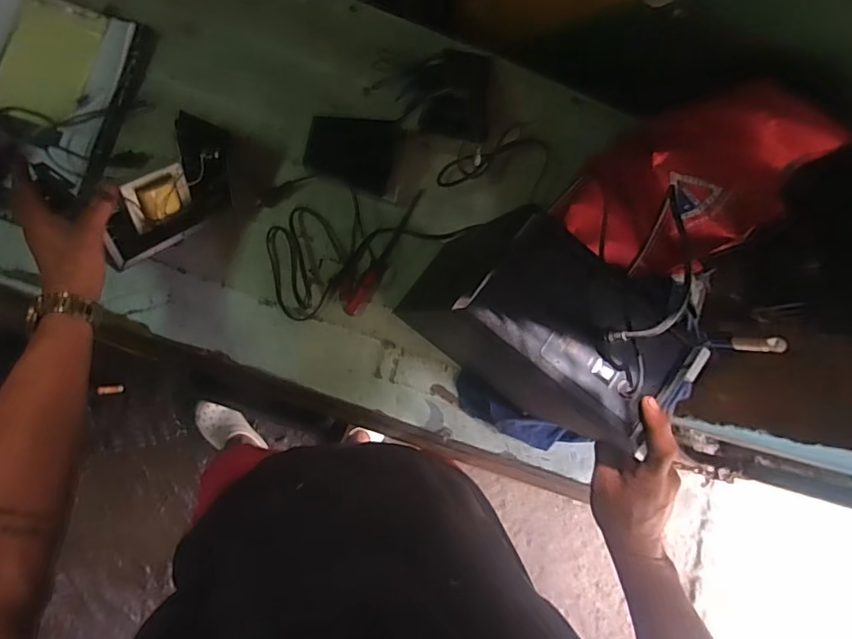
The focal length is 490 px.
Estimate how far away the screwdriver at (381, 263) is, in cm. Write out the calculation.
Edge pixels: (423, 193), (341, 303)
Real size across the line of sight ≈ 18.7 cm
Apparent size = √((423 - 341)² + (303 - 193)²) = 137 px
Depth = focal length · real size / apparent size = 490 · 18.7 / 137 = 66.9 cm
